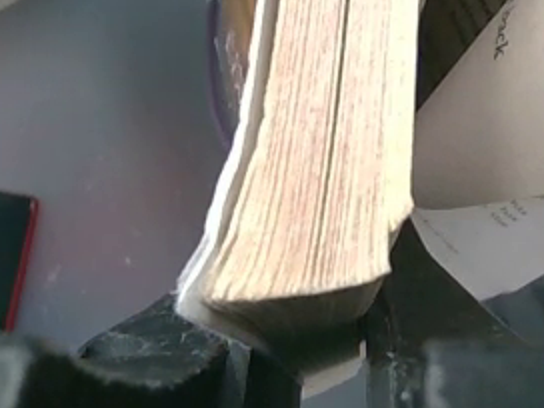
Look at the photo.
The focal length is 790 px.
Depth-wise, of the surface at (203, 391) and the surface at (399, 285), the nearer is the surface at (203, 391).
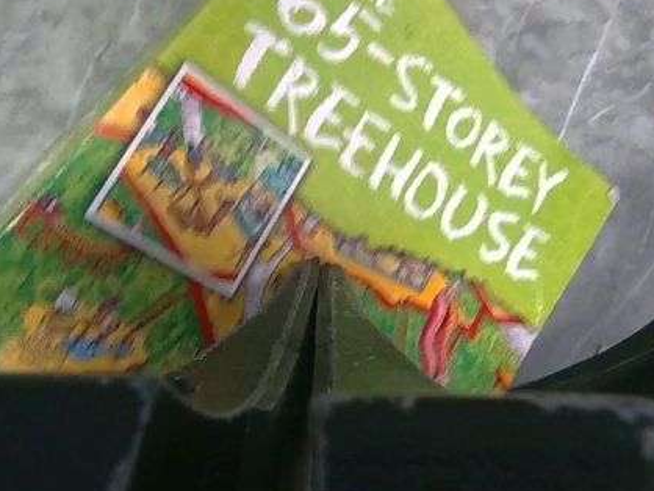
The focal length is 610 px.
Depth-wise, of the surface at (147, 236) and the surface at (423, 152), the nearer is the surface at (147, 236).
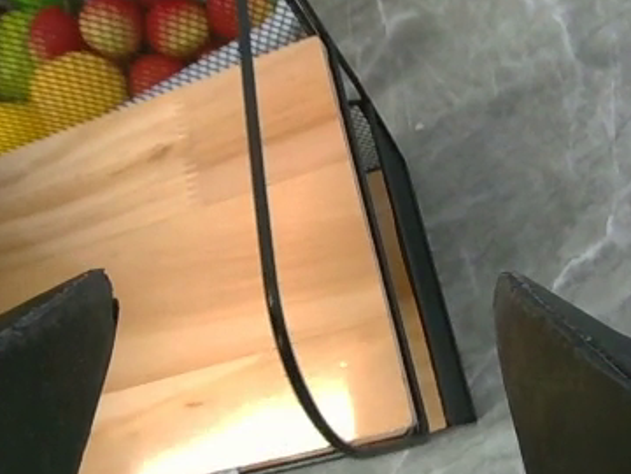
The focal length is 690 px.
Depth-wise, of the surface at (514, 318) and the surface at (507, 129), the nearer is the surface at (514, 318).
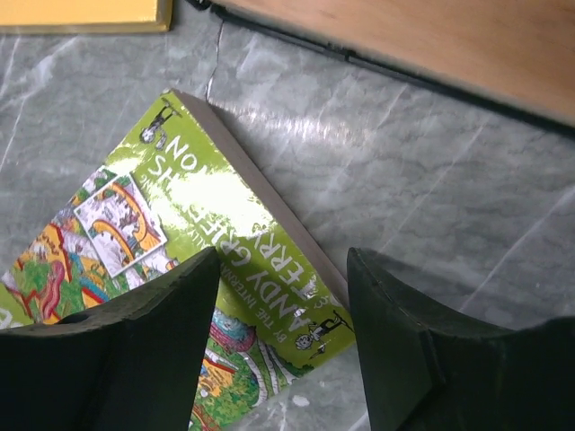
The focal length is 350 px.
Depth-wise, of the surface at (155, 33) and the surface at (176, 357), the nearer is the surface at (176, 357).
